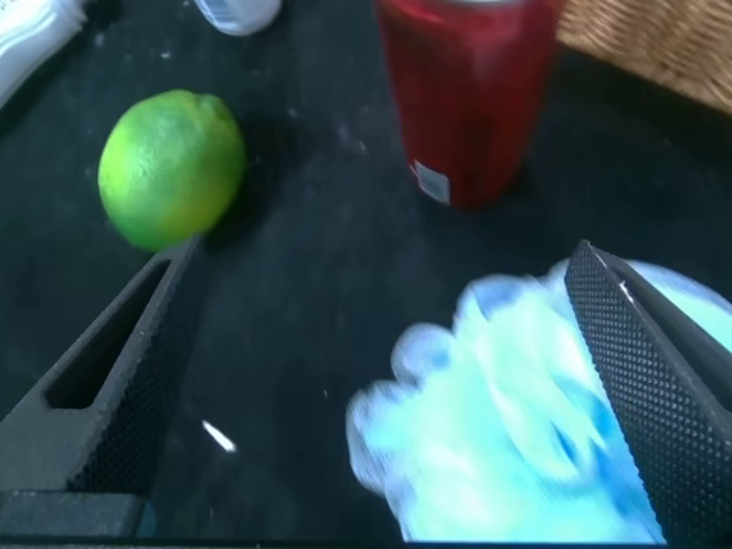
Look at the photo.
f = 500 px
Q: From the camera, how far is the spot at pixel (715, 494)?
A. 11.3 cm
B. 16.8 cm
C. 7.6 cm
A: C. 7.6 cm
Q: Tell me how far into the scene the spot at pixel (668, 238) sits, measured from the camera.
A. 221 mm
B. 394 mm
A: A. 221 mm
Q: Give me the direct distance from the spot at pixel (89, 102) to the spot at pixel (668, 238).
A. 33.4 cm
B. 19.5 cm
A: A. 33.4 cm
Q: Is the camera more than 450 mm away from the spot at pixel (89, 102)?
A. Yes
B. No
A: B. No
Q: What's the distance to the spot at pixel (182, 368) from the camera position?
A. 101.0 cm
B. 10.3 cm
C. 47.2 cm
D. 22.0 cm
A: B. 10.3 cm
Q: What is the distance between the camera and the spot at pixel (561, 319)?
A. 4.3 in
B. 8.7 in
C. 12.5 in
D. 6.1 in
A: D. 6.1 in
